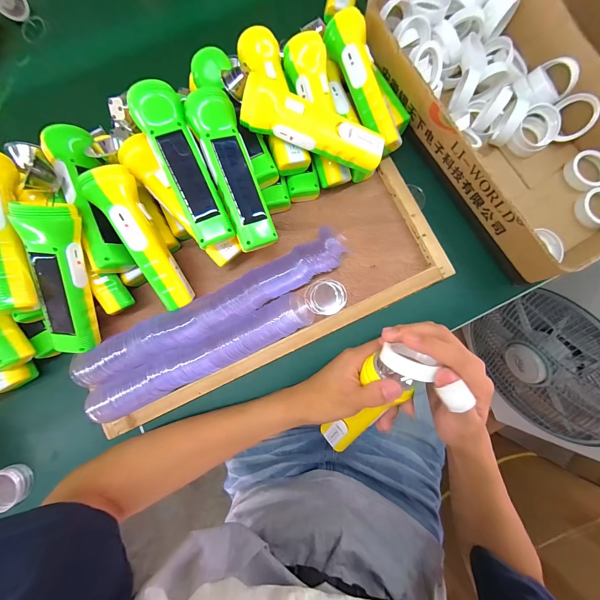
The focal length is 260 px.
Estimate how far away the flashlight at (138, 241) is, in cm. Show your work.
Edge pixels: (92, 168), (193, 299)
Actual span ≈ 18.9 cm
Apparent span = √((193 - 92)² + (299 - 168)²) = 165 px
Distance from the camera = focal length · actual span / apparent span = 260 · 18.9 / 165 = 29.8 cm
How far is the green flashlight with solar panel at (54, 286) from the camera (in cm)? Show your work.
Edge pixels: (34, 203), (86, 351)
Actual span ≈ 16.8 cm
Apparent span = √((86 - 34)² + (351 - 203)²) = 157 px
Distance from the camera = focal length · actual span / apparent span = 260 · 16.8 / 157 = 27.8 cm
